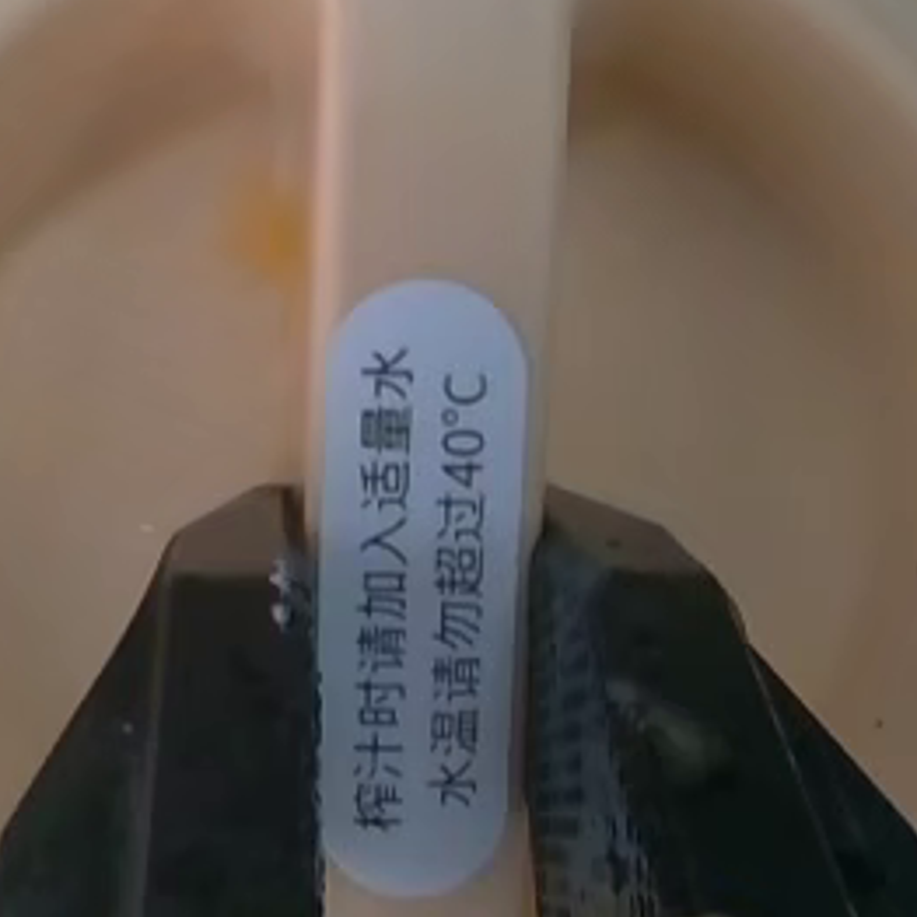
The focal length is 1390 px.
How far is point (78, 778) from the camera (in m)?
0.07
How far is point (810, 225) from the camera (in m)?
0.11
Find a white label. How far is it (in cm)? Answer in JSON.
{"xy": [421, 516], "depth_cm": 9.0}
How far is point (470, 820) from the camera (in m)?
0.09
